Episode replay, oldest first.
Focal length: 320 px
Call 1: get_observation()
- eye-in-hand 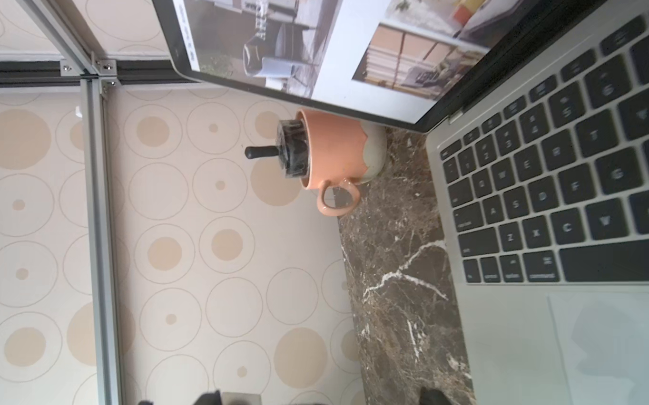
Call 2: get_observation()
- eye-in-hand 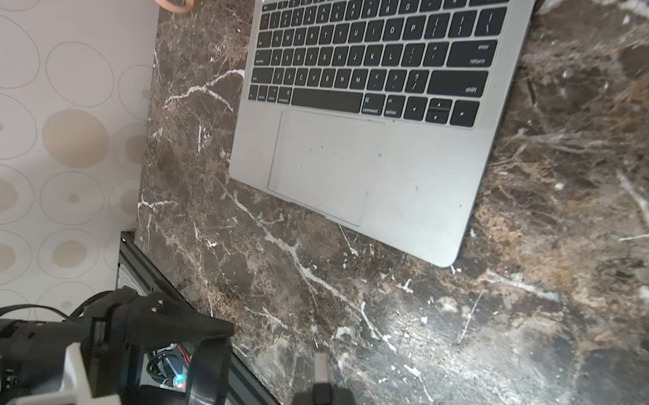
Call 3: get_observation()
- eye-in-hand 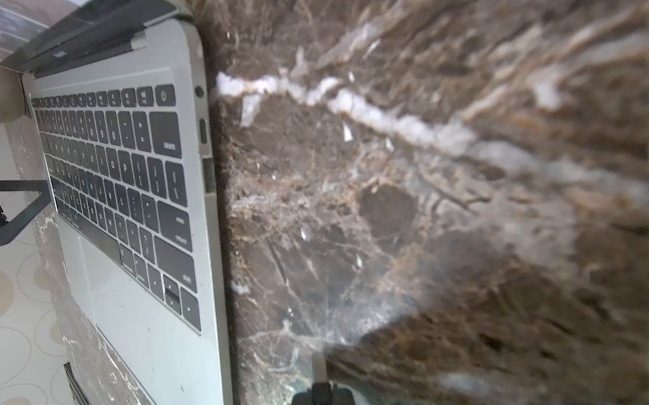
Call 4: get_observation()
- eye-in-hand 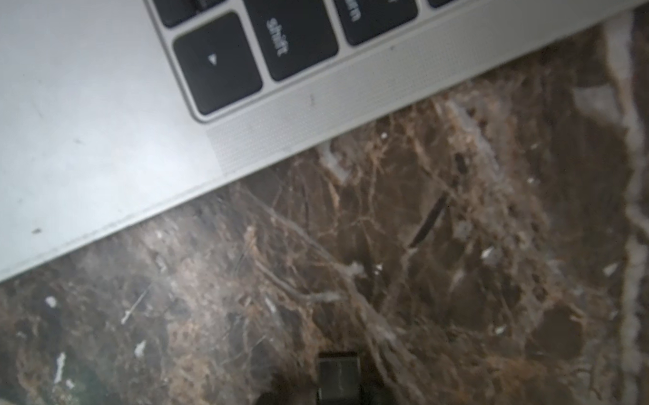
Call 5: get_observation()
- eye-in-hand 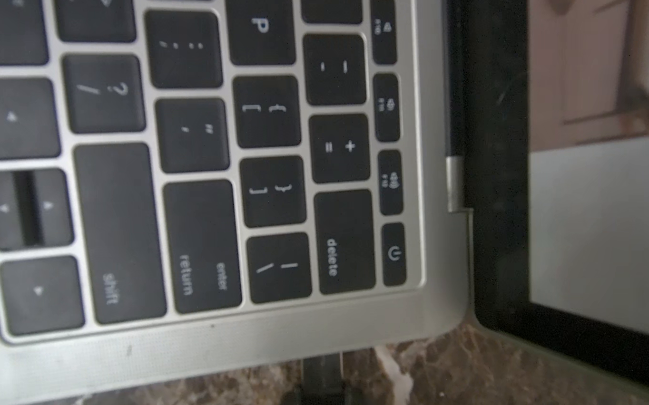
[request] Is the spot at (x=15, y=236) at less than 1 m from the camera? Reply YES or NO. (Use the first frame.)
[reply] YES
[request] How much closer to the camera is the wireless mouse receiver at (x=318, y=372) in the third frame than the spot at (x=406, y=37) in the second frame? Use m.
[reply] 0.164 m
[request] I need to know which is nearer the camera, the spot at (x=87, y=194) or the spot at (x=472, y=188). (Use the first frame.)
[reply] the spot at (x=472, y=188)
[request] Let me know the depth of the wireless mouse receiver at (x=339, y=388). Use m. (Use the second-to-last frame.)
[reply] 0.089 m
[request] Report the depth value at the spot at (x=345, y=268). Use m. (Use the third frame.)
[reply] 0.093 m
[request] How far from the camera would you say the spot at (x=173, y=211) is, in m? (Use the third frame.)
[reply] 0.138 m
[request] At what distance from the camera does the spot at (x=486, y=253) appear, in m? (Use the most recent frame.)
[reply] 0.090 m
